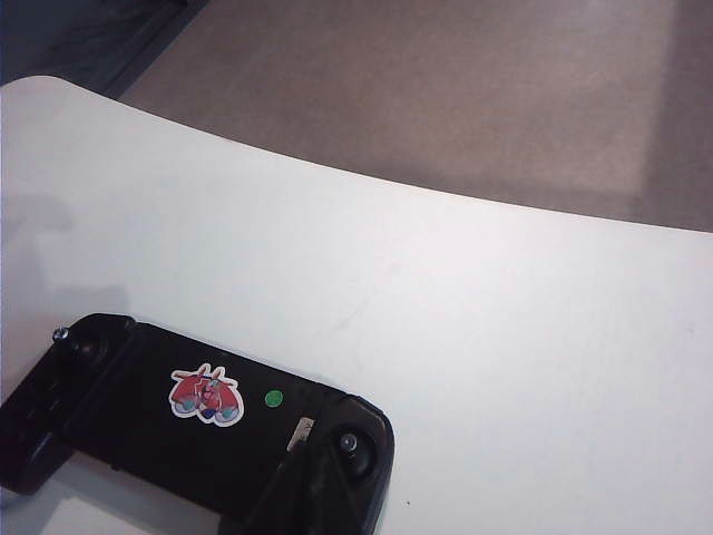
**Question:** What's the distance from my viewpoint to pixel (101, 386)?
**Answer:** 28.1 centimetres.

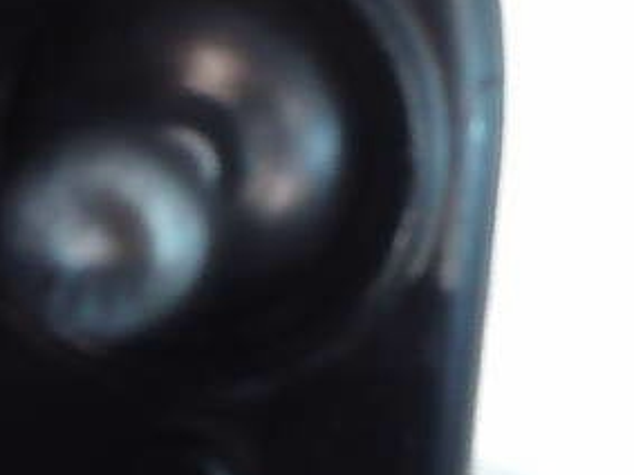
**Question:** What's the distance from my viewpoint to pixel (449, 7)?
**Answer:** 6.0 centimetres.

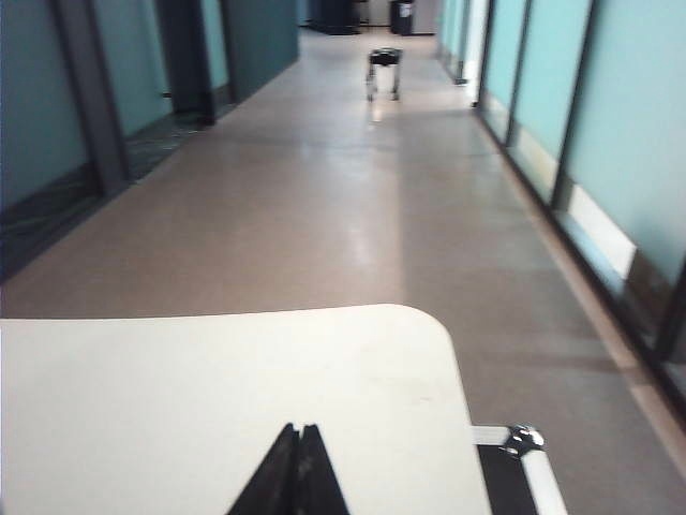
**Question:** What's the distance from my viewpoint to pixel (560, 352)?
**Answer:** 140.0 centimetres.

